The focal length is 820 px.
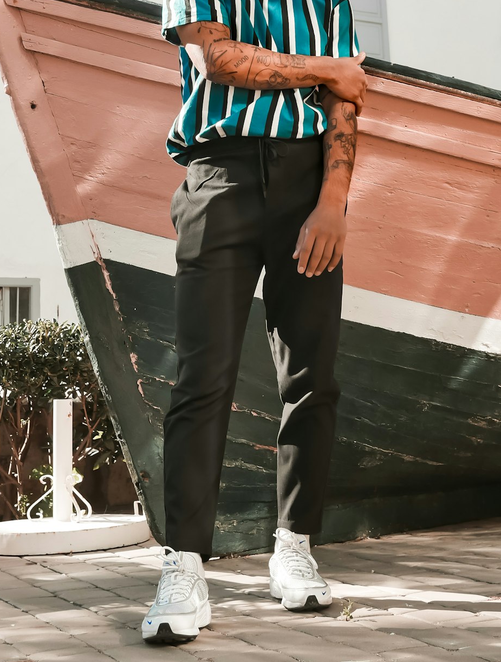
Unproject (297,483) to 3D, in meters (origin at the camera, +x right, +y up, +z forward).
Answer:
(0.13, -0.42, 2.26)

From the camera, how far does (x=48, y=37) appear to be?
280 cm

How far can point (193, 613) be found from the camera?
194 cm

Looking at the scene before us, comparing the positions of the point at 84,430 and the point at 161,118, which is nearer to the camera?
the point at 161,118

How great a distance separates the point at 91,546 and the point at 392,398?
1347 mm

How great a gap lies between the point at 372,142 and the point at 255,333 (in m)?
0.83

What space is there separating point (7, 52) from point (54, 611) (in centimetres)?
182

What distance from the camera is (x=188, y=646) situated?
190 cm

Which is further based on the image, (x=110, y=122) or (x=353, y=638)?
(x=110, y=122)

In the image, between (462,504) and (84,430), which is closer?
(462,504)

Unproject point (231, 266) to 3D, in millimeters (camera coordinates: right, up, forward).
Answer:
(-49, 166, 2103)

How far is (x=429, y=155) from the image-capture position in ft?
10.2

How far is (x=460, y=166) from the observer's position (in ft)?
10.3

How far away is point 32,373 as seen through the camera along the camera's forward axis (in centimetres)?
434

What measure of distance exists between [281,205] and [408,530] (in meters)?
1.91

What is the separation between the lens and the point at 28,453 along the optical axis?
14.9 ft

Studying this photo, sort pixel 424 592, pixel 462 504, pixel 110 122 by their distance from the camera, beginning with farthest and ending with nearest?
pixel 462 504
pixel 110 122
pixel 424 592

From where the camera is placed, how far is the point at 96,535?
10.9 ft

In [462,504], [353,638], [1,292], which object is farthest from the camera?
[1,292]

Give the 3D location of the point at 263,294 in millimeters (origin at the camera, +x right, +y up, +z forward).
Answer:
(36, 101, 2250)

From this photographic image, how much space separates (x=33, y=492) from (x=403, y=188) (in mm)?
2667

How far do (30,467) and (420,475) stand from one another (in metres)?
2.21

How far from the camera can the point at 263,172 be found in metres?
2.10
